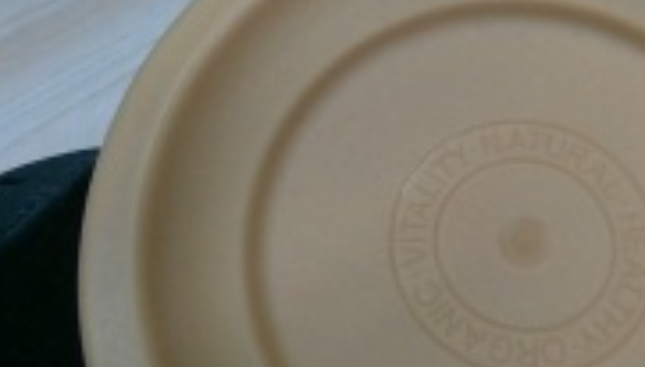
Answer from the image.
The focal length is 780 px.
Input: How far does the spot at pixel 468,336 lie from the point of view of this shot?
Output: approximately 6.2 centimeters
Input: Estimate the distance between the camera and the spot at pixel 254,37.
Output: approximately 7.0 centimeters
Input: Check whether the distance from the camera to the spot at pixel 568,304 exceeds 13 centimeters.
Output: nope
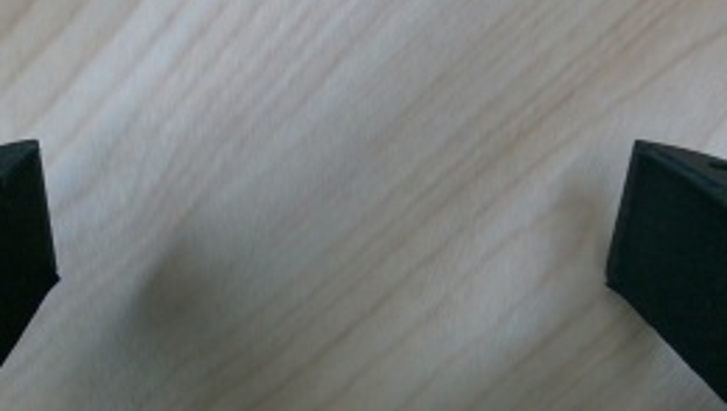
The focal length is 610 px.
Input: How far does the spot at pixel 627,29 lie from the point of view of this shot?
Output: approximately 11.4 centimeters
Input: Estimate the distance between the camera and the spot at pixel 373,404.
Output: approximately 10.5 centimeters
Input: Check whether the distance from the camera to the spot at pixel 518,146 exceeds 5.4 centimeters.
Output: yep
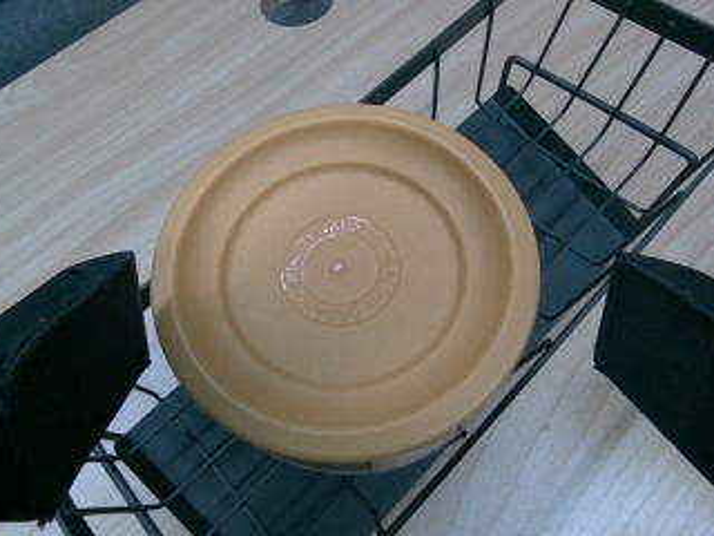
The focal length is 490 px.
Input: How far does the spot at pixel 576,48 lie from the point of view of this shot?
Output: approximately 29.4 centimeters
Input: Estimate the distance between the camera and the spot at pixel 425,32.
Output: approximately 30.6 centimeters
Input: Check whether the distance from the camera to the spot at pixel 371,508 exceeds 30 centimeters.
Output: nope
